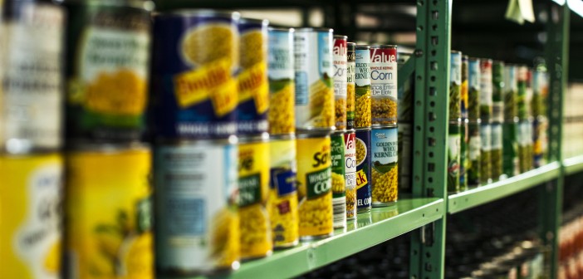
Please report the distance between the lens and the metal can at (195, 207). Roughly 34 in.
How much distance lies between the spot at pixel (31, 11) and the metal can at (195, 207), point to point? Roughly 8 in.
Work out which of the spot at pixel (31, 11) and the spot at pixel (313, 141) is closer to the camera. The spot at pixel (31, 11).
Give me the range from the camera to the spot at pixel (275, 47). Roughly 38 in.
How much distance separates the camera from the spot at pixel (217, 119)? Roughly 34 in.
